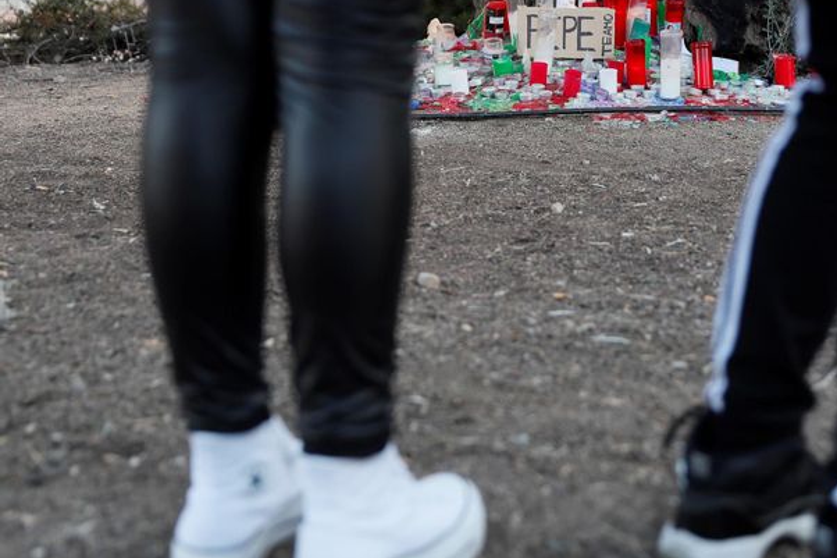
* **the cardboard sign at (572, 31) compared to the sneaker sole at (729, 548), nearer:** The sneaker sole.
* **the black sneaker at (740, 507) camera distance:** 1.61m.
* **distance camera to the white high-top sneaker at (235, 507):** 1.60m.
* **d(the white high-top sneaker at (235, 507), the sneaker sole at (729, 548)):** 0.45m.
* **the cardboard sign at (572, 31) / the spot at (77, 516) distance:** 3.40m.
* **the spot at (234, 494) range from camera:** 1.60m.
